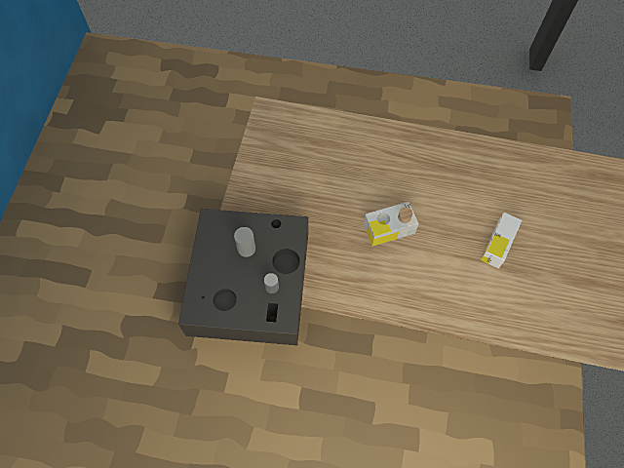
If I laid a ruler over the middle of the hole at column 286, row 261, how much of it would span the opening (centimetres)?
3cm
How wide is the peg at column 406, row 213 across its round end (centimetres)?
2cm
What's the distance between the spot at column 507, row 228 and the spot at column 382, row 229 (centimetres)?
17cm
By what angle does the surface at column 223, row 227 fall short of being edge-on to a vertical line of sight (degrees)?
90°
